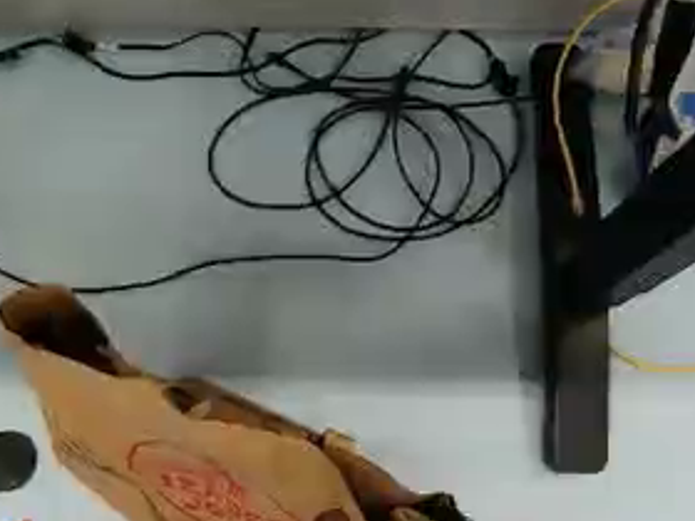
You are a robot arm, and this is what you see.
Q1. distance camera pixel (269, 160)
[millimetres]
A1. I'd say 872 millimetres.

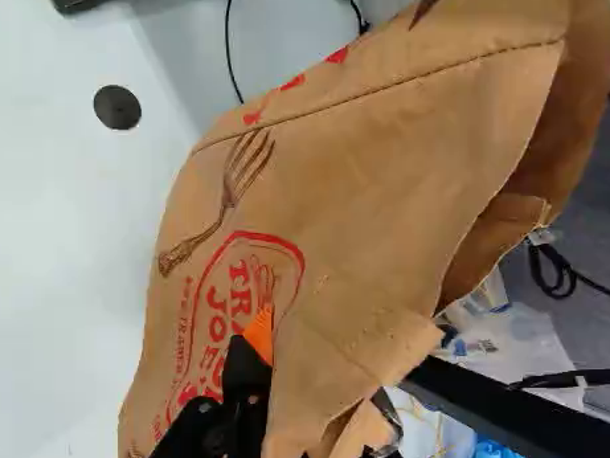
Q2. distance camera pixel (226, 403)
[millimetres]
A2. I'd say 117 millimetres.

